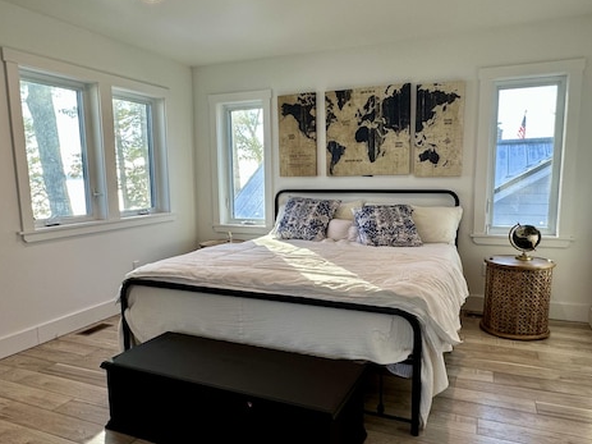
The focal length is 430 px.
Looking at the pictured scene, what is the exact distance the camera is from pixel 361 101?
405 cm

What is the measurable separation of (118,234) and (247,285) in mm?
2173

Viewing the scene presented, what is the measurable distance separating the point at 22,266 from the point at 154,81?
2125 mm

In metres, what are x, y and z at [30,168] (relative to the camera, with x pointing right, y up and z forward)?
(-1.98, 0.40, 3.25)

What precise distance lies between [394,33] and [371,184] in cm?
130

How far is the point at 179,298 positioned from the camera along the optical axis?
95.4 inches

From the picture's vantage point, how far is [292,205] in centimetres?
403

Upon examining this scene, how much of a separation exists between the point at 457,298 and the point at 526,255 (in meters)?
1.14

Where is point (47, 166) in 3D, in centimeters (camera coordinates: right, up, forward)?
(-193, 42, 339)

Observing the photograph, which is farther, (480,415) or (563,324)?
(563,324)

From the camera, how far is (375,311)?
1.96 metres

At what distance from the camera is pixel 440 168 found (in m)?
3.86

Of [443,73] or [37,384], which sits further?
[443,73]

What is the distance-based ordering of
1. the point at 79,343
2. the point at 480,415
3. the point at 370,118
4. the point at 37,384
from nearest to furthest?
1. the point at 480,415
2. the point at 37,384
3. the point at 79,343
4. the point at 370,118

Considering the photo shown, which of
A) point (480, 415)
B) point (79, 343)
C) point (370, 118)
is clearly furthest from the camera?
point (370, 118)

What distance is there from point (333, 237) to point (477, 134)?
4.97 ft

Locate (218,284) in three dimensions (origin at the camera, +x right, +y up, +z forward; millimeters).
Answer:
(-417, -337, 2309)

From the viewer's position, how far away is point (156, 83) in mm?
4299

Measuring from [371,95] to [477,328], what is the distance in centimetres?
222

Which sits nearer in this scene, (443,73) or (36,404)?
(36,404)

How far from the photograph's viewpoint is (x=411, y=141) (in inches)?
155

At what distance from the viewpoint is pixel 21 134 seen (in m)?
3.07

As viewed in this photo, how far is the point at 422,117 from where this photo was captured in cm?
387
